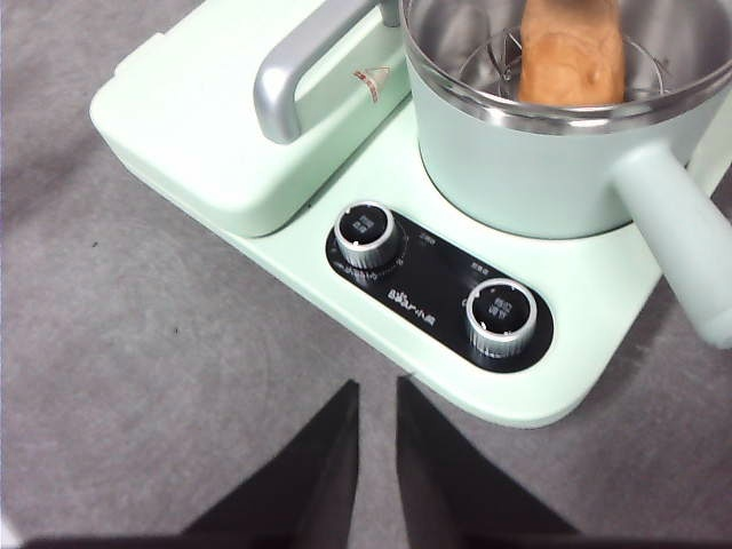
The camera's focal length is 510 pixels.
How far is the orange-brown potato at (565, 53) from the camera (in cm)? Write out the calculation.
Physical span ≈ 4.5 cm
Opposite edges: (523, 53), (623, 53)
Span in the image = 623 - 523 = 100 px
Distance from the camera = focal length × physical span / span in the image = 510 × 4.5 / 100 = 22.9 cm
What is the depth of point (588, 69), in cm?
23.5
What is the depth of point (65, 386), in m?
0.348
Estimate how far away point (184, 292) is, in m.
0.371
